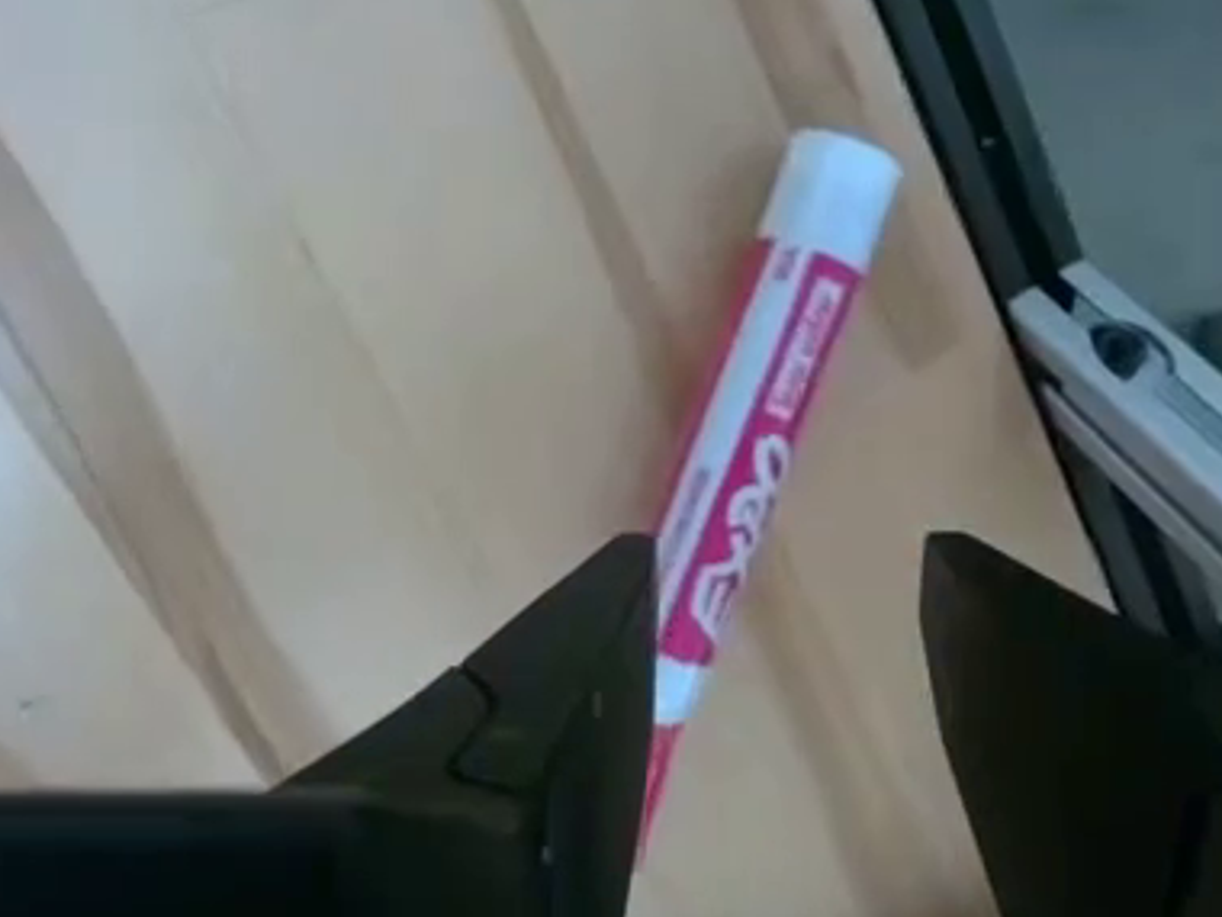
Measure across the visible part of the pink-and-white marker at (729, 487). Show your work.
Actual size ≈ 1.6 cm
Edges: (677, 469), (774, 503)
Size in pixels = √((774 − 677)² + (503 − 469)²) = 103 px
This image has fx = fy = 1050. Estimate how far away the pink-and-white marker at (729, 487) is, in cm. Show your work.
Depth = focal length × actual size ÷ size in pixels = 1050 × 1.6 ÷ 103 = 16.3 cm
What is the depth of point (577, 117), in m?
0.156
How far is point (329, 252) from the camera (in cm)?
14.6
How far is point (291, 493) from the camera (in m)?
0.147
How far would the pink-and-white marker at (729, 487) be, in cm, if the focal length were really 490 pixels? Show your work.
Depth = focal length × actual size ÷ size in pixels = 490 × 1.6 ÷ 103 = 7.6 cm
